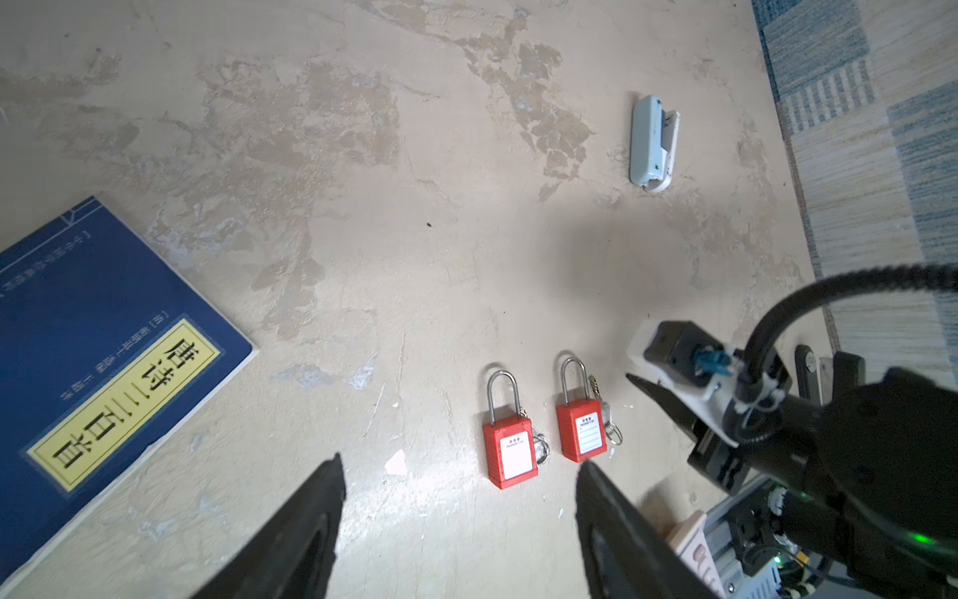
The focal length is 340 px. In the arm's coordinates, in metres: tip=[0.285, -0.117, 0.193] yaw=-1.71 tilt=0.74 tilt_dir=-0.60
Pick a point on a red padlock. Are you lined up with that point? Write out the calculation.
Red padlock: at (510, 448)
Spot straight below the gripper: (367, 403)
Offset right in the picture ≈ 0.115 m
Offset up in the picture ≈ -0.037 m
Picture right, in the arm's axes = (cos(yaw), sin(yaw)) = (cos(-1.71), sin(-1.71)) = (-0.139, -0.990)
Picture up, in the arm's axes = (-sin(yaw), cos(yaw)) = (0.990, -0.139)
Move = offset right × picture right + offset up × picture up = 0.115 × (-0.139, -0.990) + (-0.037) × (0.990, -0.139) = (-0.053, -0.109) m
New position = tip + move = (0.285, -0.117) + (-0.053, -0.109) = (0.232, -0.226) m
Distance to move = √((-0.053)² + (-0.109)²) = 0.121 m
Lined up (within 0.02 m)? 0.121 ≥ 0.02, so no
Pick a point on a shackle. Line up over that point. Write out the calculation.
Shackle: at (500, 373)
Spot straight below the gripper: (367, 403)
Offset right in the picture ≈ 0.116 m
Offset up in the picture ≈ 0.019 m
Picture right, in the arm's axes = (cos(yaw), sin(yaw)) = (cos(-1.71), sin(-1.71)) = (-0.139, -0.990)
Picture up, in the arm's axes = (-sin(yaw), cos(yaw)) = (0.990, -0.139)
Move = offset right × picture right + offset up × picture up = 0.116 × (-0.139, -0.990) + 0.019 × (0.990, -0.139) = (0.003, -0.117) m
New position = tip + move = (0.285, -0.117) + (0.003, -0.117) = (0.288, -0.234) m
Distance to move = √(0.003² + (-0.117)²) = 0.117 m
Lined up already (within 0.02 m)? 0.117 ≥ 0.02, so no
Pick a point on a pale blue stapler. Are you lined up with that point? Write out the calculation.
Pale blue stapler: at (653, 123)
Spot straight below the gripper: (367, 403)
Offset right in the picture ≈ 0.307 m
Offset up in the picture ≈ 0.282 m
Picture right, in the arm's axes = (cos(yaw), sin(yaw)) = (cos(-1.71), sin(-1.71)) = (-0.139, -0.990)
Picture up, in the arm's axes = (-sin(yaw), cos(yaw)) = (0.990, -0.139)
Move = offset right × picture right + offset up × picture up = 0.307 × (-0.139, -0.990) + 0.282 × (0.990, -0.139) = (0.237, -0.343) m
New position = tip + move = (0.285, -0.117) + (0.237, -0.343) = (0.522, -0.460) m
Distance to move = √(0.237² + (-0.343)²) = 0.417 m
Lined up (within 0.02 m)? 0.417 ≥ 0.02, so no
